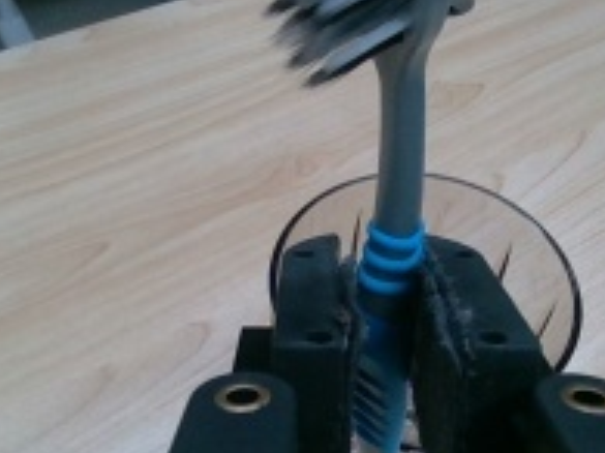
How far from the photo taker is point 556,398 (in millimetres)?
70

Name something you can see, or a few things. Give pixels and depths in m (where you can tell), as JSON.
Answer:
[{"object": "toothbrush", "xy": [392, 193], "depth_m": 0.091}, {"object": "clear glass cup", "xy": [544, 274]}]

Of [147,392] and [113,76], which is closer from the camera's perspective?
[147,392]

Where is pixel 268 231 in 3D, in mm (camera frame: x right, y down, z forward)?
(-16, 2, 313)

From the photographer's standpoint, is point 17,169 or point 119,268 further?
point 17,169

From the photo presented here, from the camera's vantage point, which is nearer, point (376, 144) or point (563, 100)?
point (376, 144)

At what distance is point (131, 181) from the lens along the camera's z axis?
33.2 cm

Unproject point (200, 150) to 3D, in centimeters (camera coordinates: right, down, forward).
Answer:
(-5.2, -3.9, 34.8)

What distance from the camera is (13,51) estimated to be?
0.40m

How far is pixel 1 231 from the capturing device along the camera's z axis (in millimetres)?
308

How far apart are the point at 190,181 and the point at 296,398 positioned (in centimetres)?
26.4

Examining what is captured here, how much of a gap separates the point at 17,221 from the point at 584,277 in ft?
0.85

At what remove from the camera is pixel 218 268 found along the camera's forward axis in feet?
0.97

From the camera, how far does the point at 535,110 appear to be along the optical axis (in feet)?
1.24

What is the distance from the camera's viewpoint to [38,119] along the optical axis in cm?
36.1

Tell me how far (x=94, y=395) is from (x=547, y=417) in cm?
21.7

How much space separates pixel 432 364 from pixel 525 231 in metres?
0.11

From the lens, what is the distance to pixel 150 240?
30.6cm
